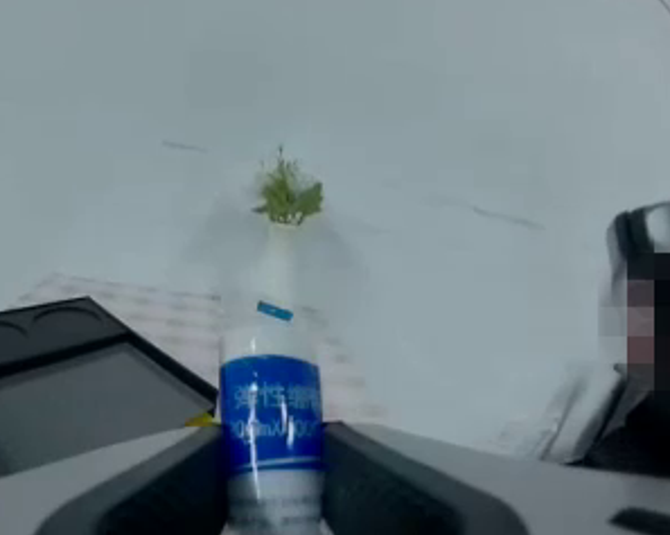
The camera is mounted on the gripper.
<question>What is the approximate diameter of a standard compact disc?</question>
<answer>A standard compact disc is approximately 12 centimetres in diameter.</answer>
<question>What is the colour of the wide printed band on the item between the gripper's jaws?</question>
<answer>The wide printed band is blue.</answer>
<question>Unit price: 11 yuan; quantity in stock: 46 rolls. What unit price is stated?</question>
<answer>The stated unit price is 11 yuan.</answer>
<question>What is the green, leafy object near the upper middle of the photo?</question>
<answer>It is a small plant or sprig of foliage, which may be artificial.</answer>
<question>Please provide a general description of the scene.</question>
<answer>A gripper with dark jaws is positioned around a cylindrical package that is white with a blue band bearing printed characters. Behind it, a sprig of greenery rises from a slim white vessel on a pale surface. A black-edged object with a grey panel lies to the left, and a dark, partly pixelated area is visible on the right.</answer>
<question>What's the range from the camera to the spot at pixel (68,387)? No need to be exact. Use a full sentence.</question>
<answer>The spot at pixel (68,387) has a depth from the camera of 245 mm.</answer>
